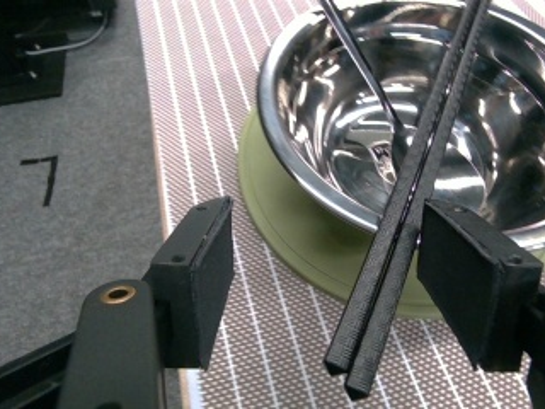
Tell me the distance from the camera to the green coaster at (292, 230). Measure in meters. 0.16 m
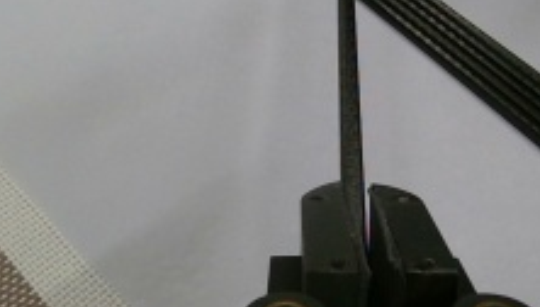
Tell me the distance from the camera to the white sheet at (125, 64). Measure in meters. 0.19 m
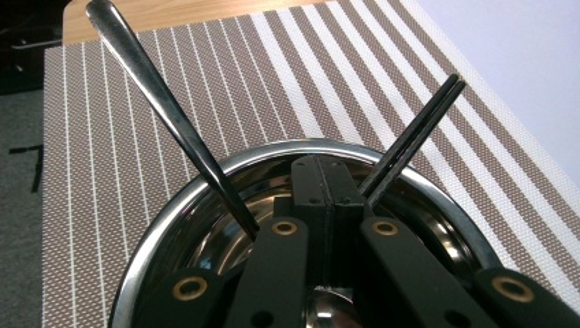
Tell me the distance from the camera to the bowl at (226, 167). Measure in meters. 0.12 m
